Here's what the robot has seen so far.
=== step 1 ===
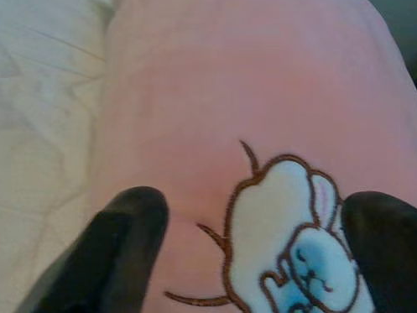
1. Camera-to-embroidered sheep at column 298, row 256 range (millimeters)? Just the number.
131
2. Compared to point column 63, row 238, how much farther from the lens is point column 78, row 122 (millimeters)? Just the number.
59
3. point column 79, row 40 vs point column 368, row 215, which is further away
point column 79, row 40
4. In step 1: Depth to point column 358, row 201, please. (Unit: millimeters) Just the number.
97
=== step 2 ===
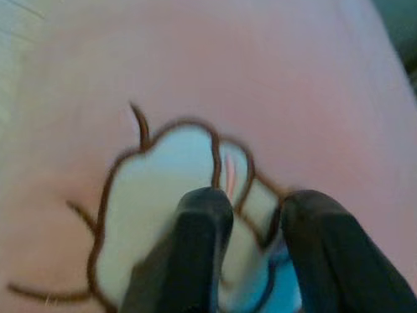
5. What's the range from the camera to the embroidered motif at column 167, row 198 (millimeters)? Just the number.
104
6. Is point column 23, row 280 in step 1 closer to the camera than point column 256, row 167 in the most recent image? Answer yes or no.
No.
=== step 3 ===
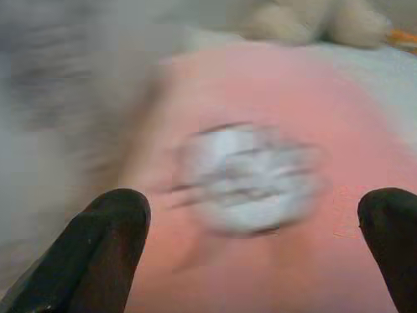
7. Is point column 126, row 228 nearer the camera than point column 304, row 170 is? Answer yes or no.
Yes.
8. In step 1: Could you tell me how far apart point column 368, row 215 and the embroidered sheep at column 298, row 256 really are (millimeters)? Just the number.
49
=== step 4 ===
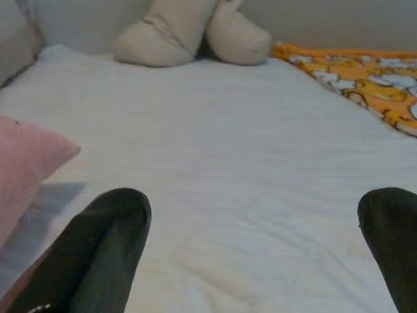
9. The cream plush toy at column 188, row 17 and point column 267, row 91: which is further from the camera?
cream plush toy at column 188, row 17
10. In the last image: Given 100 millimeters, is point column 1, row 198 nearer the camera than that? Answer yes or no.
No.
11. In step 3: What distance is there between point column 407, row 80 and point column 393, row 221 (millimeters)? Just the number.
961
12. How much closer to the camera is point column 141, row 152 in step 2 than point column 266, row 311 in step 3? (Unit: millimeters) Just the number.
66
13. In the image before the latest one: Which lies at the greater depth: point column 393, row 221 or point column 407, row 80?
point column 407, row 80
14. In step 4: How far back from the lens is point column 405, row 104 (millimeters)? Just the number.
781
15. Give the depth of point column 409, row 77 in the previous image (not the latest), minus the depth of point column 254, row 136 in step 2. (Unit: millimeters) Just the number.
773
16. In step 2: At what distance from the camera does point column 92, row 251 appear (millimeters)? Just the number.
94
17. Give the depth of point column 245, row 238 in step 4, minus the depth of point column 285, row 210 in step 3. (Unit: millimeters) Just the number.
160
